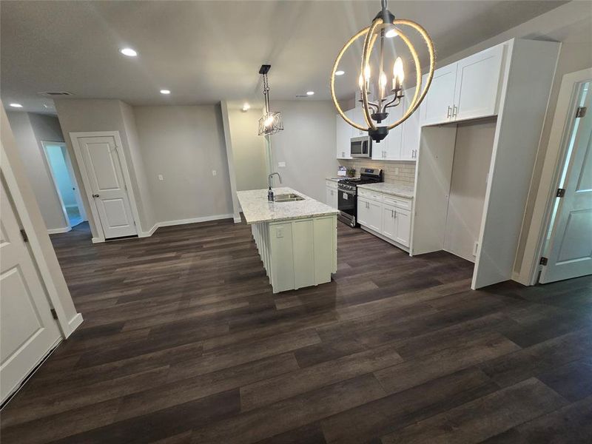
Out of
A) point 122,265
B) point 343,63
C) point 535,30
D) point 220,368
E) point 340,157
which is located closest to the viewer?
point 220,368

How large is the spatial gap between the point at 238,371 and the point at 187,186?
16.5ft

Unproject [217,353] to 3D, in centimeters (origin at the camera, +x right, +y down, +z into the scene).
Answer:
(-67, 111, 208)

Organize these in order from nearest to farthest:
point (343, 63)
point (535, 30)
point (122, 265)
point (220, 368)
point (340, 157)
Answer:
point (220, 368) → point (535, 30) → point (343, 63) → point (122, 265) → point (340, 157)

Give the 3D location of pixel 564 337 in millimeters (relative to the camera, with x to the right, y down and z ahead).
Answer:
(2235, 956, 2045)

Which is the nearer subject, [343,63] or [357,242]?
[343,63]

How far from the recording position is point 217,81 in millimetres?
3826

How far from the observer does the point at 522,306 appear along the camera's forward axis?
244 cm

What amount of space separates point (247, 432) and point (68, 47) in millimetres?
3736

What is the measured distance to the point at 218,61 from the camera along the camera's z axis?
3014 millimetres

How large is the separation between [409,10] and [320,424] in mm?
3249

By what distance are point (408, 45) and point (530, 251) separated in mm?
2941

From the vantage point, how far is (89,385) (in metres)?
1.83

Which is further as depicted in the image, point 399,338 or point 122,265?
point 122,265

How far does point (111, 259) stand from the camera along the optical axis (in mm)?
4156

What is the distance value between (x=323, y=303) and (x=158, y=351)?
1.60 m

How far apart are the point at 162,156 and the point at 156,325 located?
4.40 meters

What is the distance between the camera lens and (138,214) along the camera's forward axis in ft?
17.1

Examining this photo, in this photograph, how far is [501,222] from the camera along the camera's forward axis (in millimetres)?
2652

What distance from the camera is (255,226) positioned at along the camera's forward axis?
13.6 ft

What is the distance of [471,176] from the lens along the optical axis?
10.7 feet

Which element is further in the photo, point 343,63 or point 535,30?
point 343,63

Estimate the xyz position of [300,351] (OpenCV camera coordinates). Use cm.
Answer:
(4, 108, 206)
